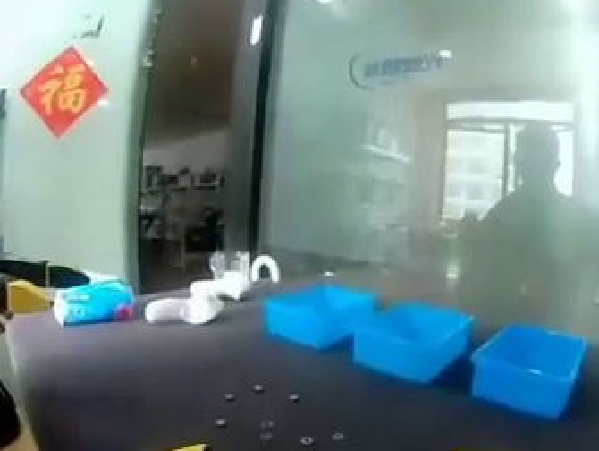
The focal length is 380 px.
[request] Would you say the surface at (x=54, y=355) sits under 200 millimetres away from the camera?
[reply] no
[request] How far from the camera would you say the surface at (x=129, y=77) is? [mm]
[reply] 1636 millimetres
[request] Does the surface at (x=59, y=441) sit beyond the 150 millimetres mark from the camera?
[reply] yes
